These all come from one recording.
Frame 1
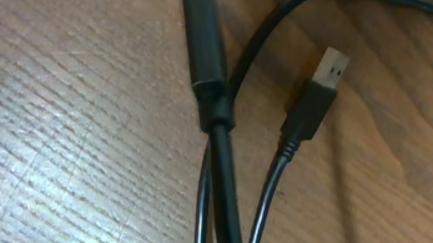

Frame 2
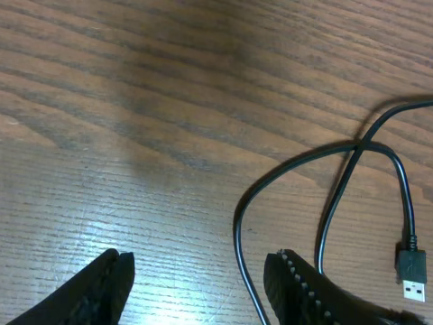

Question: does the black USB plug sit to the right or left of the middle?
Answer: right

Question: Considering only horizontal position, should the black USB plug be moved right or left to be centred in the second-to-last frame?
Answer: left

